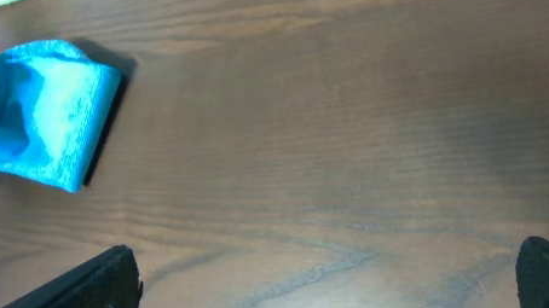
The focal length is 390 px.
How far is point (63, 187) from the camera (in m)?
0.35
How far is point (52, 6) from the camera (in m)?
0.49
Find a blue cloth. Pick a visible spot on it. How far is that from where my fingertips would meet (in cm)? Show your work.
Where the fingertips would meet: pixel (317, 273), depth ≈ 9.5 cm
Blue cloth: pixel (35, 132), depth ≈ 37.4 cm
Ahead = object depth - fingertip depth = 37.4 - 9.5 = 27.9 cm
Right of the fingertips ≈ -27.2 cm
Down from the fingertips ≈ -3.3 cm
Straight-line distance = √(ahead² + right² + down²) = √(27.9² + (-27.2)² + (-3.3)²) = 39.1 cm
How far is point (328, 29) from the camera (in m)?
0.31
